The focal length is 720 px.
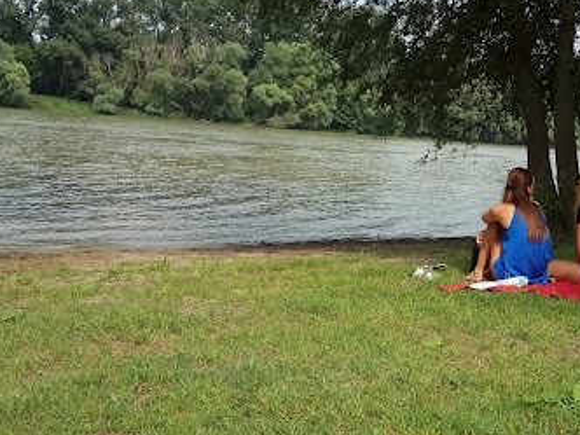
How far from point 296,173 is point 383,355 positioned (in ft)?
100

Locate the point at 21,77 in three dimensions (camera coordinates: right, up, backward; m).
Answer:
(-29.23, 15.36, -82.88)

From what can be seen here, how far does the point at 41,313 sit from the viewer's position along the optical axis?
685 centimetres

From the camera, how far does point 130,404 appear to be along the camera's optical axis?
4268 mm

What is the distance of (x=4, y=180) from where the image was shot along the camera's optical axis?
2638cm

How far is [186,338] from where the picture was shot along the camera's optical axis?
5.87m

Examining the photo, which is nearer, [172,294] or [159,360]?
[159,360]

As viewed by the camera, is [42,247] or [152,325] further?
[42,247]

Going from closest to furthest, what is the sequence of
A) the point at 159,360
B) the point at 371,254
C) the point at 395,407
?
the point at 395,407 < the point at 159,360 < the point at 371,254

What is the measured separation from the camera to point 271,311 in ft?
22.3

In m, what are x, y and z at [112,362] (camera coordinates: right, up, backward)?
(-1.23, -1.02, -5.17)

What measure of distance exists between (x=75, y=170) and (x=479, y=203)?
16.8 meters

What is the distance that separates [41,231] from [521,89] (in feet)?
36.9

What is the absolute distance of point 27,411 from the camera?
4.20 m

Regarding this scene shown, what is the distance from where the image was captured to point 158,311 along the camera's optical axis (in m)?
6.76

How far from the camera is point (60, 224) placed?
727 inches

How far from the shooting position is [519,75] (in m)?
13.3

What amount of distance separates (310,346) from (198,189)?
22249 millimetres

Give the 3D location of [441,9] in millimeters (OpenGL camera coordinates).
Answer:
(2765, 3802, -12902)

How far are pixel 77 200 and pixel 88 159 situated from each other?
43.8 feet

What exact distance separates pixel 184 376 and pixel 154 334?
133cm

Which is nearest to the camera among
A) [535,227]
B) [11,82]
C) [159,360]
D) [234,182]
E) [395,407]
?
[395,407]

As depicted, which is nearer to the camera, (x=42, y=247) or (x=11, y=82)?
(x=42, y=247)
